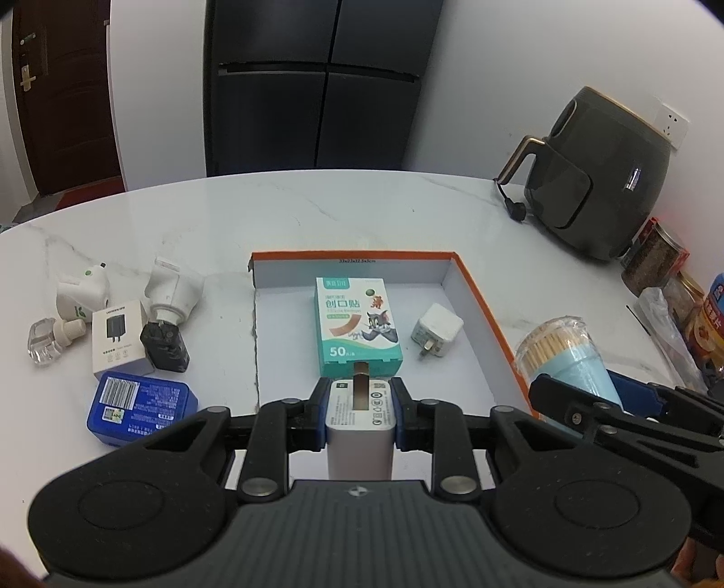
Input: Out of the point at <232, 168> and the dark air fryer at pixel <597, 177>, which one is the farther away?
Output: the point at <232, 168>
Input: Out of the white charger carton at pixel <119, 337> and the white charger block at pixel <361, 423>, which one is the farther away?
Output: the white charger carton
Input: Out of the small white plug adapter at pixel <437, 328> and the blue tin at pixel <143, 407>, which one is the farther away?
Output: the small white plug adapter
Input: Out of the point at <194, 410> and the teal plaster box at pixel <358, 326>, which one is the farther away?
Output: the teal plaster box at pixel <358, 326>
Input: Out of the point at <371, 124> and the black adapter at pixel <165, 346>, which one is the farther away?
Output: the point at <371, 124>
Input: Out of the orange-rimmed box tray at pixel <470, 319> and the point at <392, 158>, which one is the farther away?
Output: the point at <392, 158>
